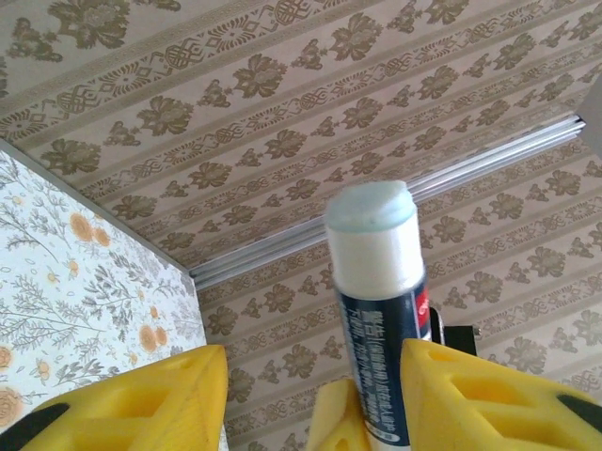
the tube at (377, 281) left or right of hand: right
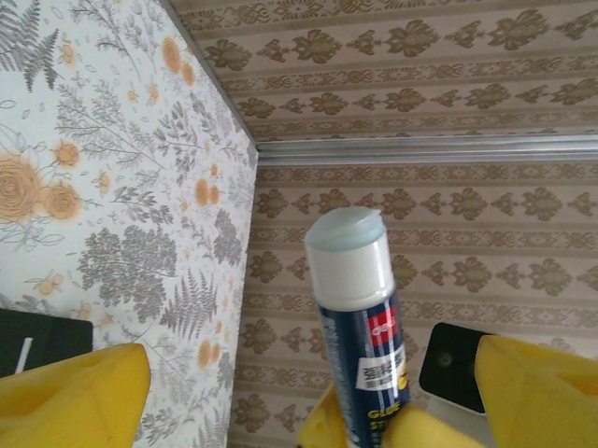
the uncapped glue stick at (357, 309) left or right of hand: right
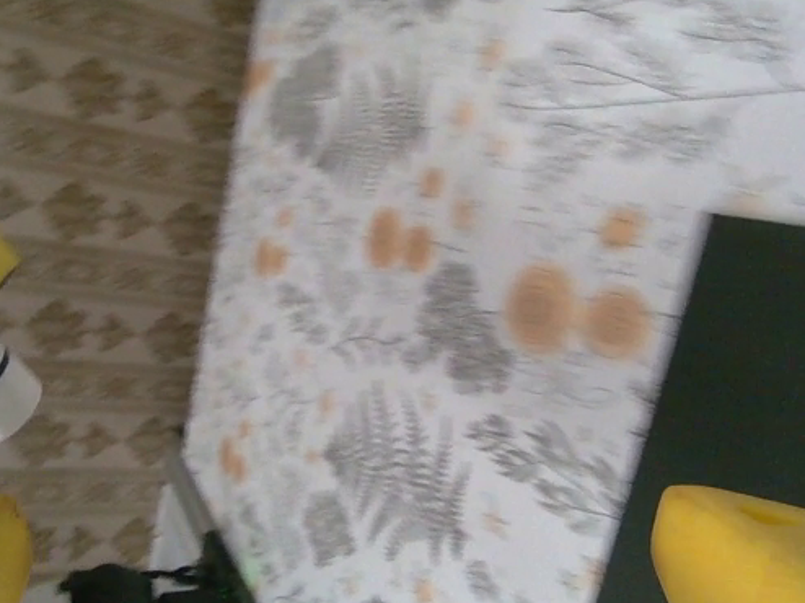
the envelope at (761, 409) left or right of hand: right
